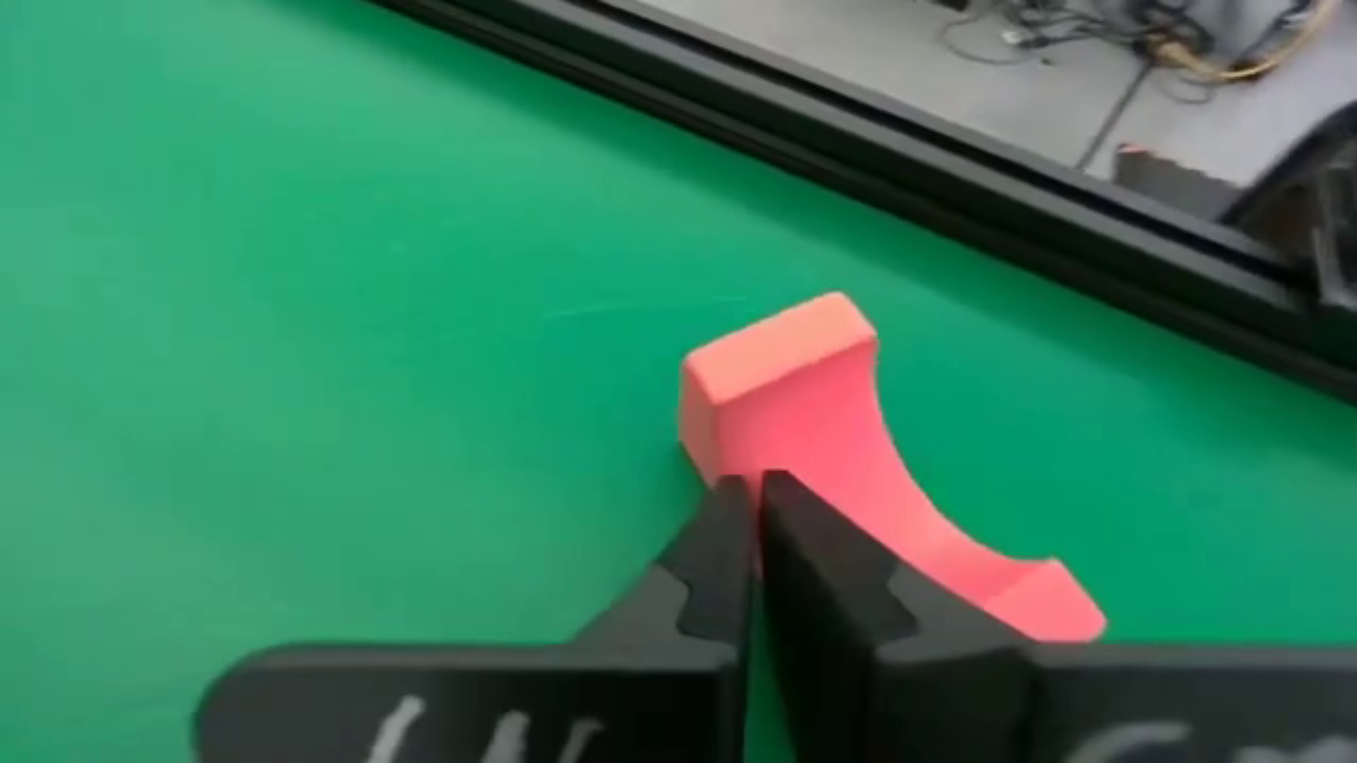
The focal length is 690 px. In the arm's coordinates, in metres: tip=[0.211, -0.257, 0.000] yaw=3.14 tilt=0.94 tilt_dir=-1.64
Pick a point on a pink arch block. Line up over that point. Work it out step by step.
Pink arch block: pixel (800, 414)
Going straight down, the gripper lands at: (746, 502)
Error right in the image: about 0.007 m
Error up in the image: about 0.009 m
Image right, in the arm's axes = (cos(yaw), sin(yaw)) = (cos(3.14), sin(3.14)) = (-1.000, 0.002)
Image up, in the arm's axes = (-sin(yaw), cos(yaw)) = (-0.002, -1.000)
Move = error right * image right + error up * image up = 0.007 * (-1.000, 0.002) + 0.009 * (-0.002, -1.000) = (-0.007, -0.009) m
Target = tip + move = (0.211, -0.257) + (-0.007, -0.009) = (0.204, -0.266) m
Length of the move = sqrt((-0.007)^2 + (-0.009)^2) = 0.011 m
Lined up to begin with (within 0.02 m)? 0.011 < 0.02, so yes
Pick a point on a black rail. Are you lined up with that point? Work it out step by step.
Black rail: pixel (891, 149)
Going straight down, the gripper lands at: (746, 502)
Error right in the image: about 0.036 m
Error up in the image: about 0.082 m
Image right, in the arm's axes = (cos(yaw), sin(yaw)) = (cos(3.14), sin(3.14)) = (-1.000, 0.002)
Image up, in the arm's axes = (-sin(yaw), cos(yaw)) = (-0.002, -1.000)
Move = error right * image right + error up * image up = 0.036 * (-1.000, 0.002) + 0.082 * (-0.002, -1.000) = (-0.036, -0.082) m
Target = tip + move = (0.211, -0.257) + (-0.036, -0.082) = (0.175, -0.339) m
Length of the move = sqrt((-0.036)^2 + (-0.082)^2) = 0.090 m
Lined up (within 0.02 m)? 0.090 >= 0.02, so no
